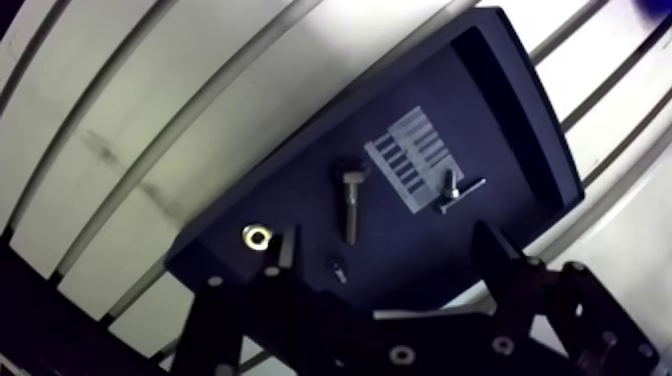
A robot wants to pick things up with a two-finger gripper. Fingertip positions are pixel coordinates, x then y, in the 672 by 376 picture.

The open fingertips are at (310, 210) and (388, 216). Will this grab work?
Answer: Yes

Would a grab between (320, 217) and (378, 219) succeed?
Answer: Yes

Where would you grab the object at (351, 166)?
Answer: [[320, 203], [379, 204]]

